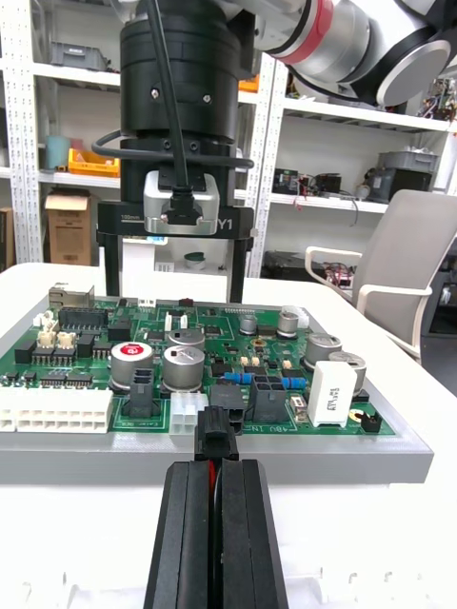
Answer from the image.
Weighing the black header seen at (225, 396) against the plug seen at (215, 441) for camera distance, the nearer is the plug.
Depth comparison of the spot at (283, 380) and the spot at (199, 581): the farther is the spot at (283, 380).
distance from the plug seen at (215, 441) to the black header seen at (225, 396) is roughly 1.9 inches
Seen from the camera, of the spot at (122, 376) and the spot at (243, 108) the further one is the spot at (243, 108).
